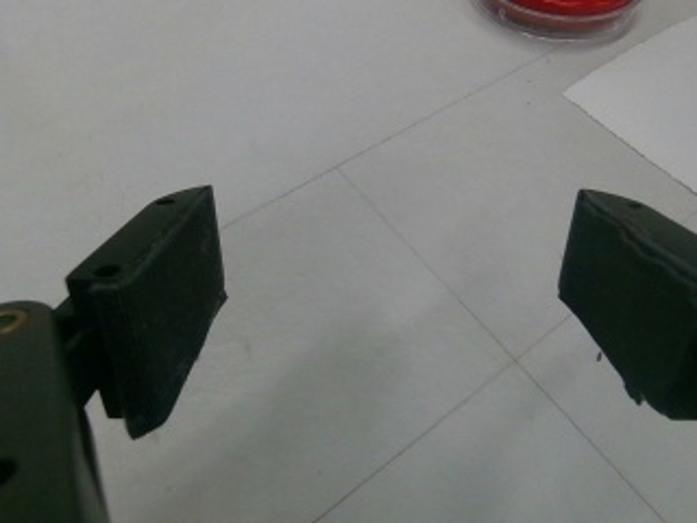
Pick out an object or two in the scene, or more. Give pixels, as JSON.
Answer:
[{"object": "red dish", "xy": [558, 9]}]

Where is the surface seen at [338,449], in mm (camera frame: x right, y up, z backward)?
(-2, -50, -124)

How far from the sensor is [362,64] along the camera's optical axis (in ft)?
0.676

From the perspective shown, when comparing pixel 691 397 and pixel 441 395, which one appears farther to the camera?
pixel 441 395

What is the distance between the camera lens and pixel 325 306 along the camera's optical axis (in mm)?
146

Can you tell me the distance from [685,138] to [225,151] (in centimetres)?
17.8

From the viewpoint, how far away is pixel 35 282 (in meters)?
0.152

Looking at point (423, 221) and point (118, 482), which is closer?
point (118, 482)

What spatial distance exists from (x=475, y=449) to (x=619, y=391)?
4.5 centimetres

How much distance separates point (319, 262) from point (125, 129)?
0.100 m

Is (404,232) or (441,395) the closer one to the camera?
(441,395)

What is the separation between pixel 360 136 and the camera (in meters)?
0.184

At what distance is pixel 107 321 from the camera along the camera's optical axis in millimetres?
71

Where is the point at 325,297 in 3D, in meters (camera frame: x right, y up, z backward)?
(-0.007, -0.011, -0.148)

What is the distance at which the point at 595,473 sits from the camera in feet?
0.392

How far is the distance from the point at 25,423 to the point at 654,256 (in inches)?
3.59

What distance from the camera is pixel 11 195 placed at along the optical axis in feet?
0.562

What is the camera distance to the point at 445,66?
0.205 meters
